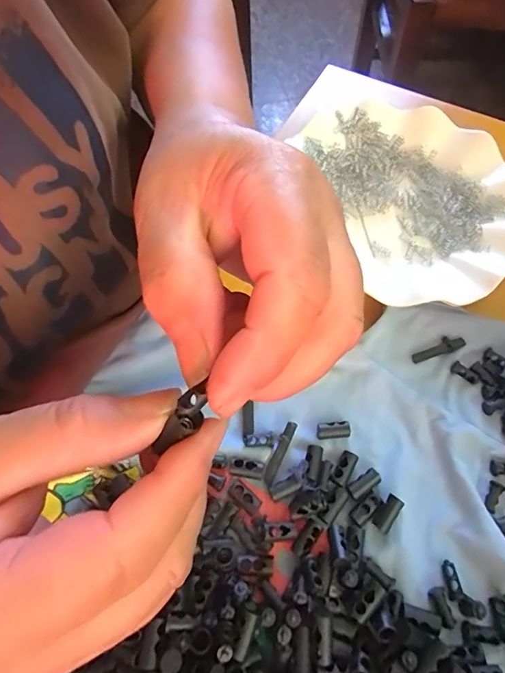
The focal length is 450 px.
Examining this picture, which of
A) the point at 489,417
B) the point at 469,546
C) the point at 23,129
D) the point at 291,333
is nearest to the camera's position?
the point at 291,333

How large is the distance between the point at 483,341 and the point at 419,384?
5.3 centimetres

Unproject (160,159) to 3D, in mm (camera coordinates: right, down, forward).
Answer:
(-30, -59, 147)

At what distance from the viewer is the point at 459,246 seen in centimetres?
30.2

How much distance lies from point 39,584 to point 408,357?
0.225 m

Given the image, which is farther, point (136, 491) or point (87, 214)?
point (87, 214)

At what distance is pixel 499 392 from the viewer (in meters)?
0.262

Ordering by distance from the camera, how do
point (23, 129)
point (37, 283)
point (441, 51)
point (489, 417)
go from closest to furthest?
point (23, 129)
point (37, 283)
point (489, 417)
point (441, 51)

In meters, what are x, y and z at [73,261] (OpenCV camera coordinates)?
(-0.079, -0.034, 0.207)

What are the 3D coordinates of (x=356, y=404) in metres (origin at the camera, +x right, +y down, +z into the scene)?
(0.062, 0.039, 0.266)

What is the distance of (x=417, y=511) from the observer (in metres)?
0.241

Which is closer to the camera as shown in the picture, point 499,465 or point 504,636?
point 504,636

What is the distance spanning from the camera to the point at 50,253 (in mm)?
195

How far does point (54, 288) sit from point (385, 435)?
0.188 meters

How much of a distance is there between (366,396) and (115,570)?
0.605 ft

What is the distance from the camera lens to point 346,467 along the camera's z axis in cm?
24.5

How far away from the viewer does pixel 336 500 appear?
0.785ft

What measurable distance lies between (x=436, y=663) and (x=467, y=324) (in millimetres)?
177

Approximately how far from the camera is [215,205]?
134mm

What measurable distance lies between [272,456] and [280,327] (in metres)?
0.160

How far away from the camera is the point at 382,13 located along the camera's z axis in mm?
1025

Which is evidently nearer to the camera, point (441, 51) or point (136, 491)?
point (136, 491)

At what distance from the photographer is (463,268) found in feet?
0.951
